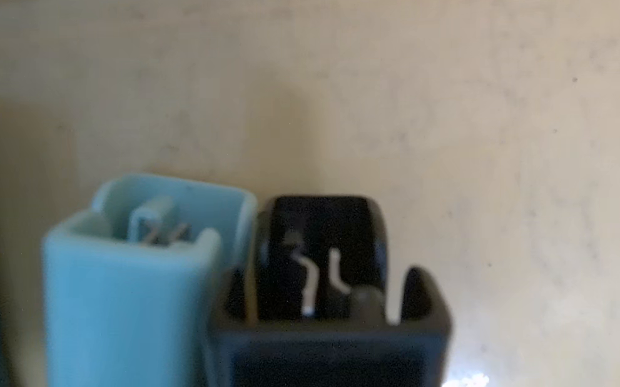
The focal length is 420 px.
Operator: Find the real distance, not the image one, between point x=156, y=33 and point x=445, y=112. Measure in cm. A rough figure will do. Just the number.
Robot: 6
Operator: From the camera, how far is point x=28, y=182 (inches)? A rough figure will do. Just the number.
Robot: 3
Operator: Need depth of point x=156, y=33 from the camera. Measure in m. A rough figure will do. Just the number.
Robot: 0.08
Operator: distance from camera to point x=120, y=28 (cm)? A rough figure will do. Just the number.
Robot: 8
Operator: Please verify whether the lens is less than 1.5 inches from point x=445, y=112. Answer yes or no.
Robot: no
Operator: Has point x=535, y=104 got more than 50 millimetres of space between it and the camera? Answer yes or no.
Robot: yes
